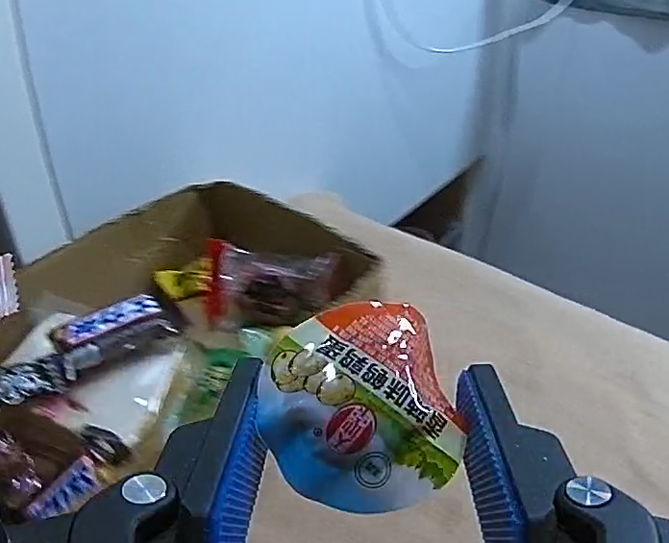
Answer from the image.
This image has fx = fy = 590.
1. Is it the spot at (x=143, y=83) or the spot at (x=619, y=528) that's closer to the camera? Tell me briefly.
The spot at (x=619, y=528) is nearer the lens.
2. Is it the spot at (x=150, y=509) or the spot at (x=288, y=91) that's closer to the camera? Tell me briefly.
The spot at (x=150, y=509) is nearer the lens.
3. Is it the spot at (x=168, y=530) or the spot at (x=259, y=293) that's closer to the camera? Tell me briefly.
The spot at (x=168, y=530) is nearer the lens.
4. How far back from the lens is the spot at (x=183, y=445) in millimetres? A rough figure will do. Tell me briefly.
The camera is 95 millimetres from the spot at (x=183, y=445).
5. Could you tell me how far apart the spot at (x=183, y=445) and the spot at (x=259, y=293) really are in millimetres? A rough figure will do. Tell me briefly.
About 269 millimetres apart.
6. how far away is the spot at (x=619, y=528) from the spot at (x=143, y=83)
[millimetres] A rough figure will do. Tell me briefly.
About 386 millimetres, straight-line.
